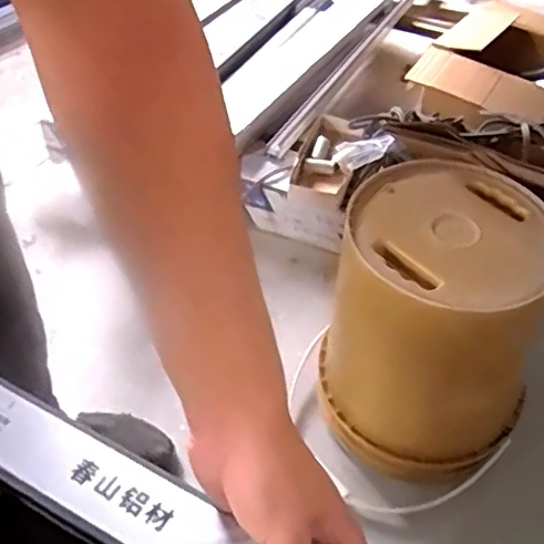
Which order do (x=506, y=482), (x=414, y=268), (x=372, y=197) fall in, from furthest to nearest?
(x=506, y=482) > (x=372, y=197) > (x=414, y=268)

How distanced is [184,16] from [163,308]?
146 mm

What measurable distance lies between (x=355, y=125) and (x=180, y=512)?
87.9cm

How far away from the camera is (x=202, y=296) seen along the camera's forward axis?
0.33 metres

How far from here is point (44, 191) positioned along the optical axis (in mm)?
1384

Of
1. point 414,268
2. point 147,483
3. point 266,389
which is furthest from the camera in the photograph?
point 414,268

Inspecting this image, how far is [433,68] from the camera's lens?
53.39 inches

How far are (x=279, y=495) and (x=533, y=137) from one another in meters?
0.91

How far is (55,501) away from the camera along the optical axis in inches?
16.48

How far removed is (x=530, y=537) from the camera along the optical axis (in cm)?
120.8

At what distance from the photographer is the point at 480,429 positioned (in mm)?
824

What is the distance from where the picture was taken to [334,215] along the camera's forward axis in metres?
1.14

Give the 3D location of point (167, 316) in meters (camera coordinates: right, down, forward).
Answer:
(-0.052, 0.021, 0.341)

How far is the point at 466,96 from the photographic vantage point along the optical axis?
1312 millimetres

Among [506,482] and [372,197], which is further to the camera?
[506,482]

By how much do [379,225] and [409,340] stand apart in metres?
0.14

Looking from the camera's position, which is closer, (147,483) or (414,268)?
(147,483)

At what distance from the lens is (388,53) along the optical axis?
64.94 inches

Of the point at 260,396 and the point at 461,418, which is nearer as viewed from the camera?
the point at 260,396

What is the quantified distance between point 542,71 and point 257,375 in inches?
54.34

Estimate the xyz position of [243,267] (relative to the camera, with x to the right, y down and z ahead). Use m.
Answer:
(-0.013, -0.003, 0.327)

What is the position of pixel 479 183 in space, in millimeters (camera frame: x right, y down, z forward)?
(280, -119, 823)

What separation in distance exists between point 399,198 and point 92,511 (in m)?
0.53
